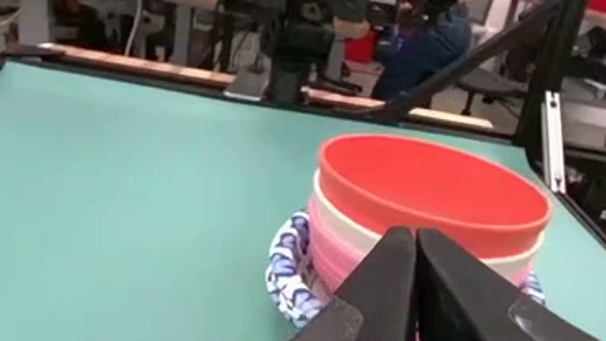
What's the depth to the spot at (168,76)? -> approx. 82.1 cm
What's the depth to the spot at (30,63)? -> approx. 78.2 cm
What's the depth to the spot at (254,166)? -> approx. 58.7 cm
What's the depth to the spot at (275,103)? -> approx. 76.2 cm
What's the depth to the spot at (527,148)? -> approx. 79.3 cm
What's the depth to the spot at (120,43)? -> approx. 272.1 cm
